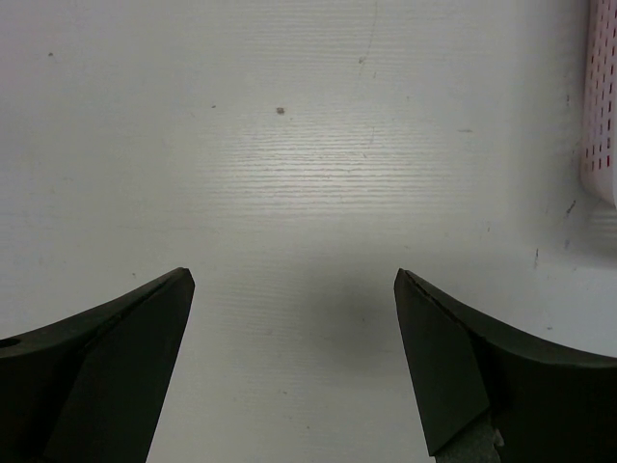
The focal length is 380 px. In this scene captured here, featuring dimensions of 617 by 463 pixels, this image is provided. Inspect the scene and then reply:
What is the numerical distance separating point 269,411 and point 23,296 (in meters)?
0.245

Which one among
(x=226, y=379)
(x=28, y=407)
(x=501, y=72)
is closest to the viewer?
(x=28, y=407)

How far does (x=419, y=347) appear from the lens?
0.391ft

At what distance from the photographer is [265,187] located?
306 mm

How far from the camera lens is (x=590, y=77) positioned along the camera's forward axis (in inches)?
10.20

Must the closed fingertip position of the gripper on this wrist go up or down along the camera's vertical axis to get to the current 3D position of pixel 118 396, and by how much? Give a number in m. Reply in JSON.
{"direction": "down", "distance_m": 0.023}

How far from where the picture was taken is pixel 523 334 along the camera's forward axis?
0.286 ft

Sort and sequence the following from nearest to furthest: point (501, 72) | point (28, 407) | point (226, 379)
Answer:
point (28, 407)
point (501, 72)
point (226, 379)

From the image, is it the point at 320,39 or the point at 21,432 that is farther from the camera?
the point at 320,39

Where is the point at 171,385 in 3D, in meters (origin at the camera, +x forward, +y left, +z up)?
(0.328, 0.120, -0.129)

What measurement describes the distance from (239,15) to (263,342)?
0.267 metres

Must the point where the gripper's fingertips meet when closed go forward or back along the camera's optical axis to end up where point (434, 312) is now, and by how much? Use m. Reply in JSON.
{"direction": "back", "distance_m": 0.044}

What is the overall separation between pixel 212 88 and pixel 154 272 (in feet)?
0.530

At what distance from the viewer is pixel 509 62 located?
10.98 inches

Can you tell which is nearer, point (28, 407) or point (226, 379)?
point (28, 407)

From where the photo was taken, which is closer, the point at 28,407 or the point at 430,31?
the point at 28,407

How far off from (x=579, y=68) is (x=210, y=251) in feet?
1.030

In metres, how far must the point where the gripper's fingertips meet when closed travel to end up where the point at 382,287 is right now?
0.166

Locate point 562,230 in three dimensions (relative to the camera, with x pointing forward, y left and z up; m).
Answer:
(0.282, -0.191, 0.006)

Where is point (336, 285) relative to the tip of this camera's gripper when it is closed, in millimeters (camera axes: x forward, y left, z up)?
(155, -29, -22)

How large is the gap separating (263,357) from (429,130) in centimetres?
22.6

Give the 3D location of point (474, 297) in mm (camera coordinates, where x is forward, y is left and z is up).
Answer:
(293, -129, -47)

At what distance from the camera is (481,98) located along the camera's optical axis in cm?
28.3

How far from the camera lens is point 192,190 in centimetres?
31.3

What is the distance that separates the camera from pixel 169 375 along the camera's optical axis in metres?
0.124

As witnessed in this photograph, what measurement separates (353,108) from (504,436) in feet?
0.864

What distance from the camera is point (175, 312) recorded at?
13.2 centimetres
